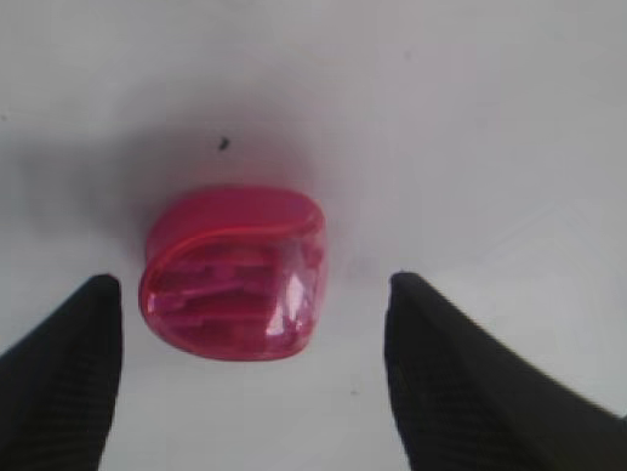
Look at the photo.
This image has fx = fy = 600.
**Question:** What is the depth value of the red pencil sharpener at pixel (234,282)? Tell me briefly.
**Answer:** In camera coordinates, the red pencil sharpener at pixel (234,282) has a depth of 12.3 centimetres.

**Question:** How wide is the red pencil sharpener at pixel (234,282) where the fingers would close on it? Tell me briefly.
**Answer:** The real-world width of the red pencil sharpener at pixel (234,282) is close to 3.8 centimetres.

